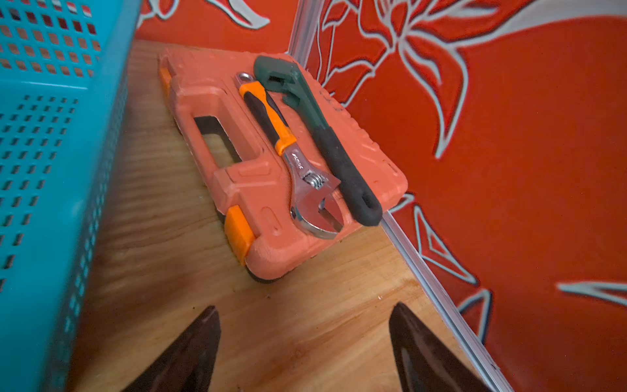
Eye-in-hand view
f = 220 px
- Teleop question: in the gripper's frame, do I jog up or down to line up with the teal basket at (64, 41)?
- Up.
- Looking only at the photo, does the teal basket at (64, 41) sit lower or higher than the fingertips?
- Higher.
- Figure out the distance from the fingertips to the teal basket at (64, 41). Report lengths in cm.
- Approximately 33.3 cm.
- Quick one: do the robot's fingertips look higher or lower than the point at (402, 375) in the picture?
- Higher.
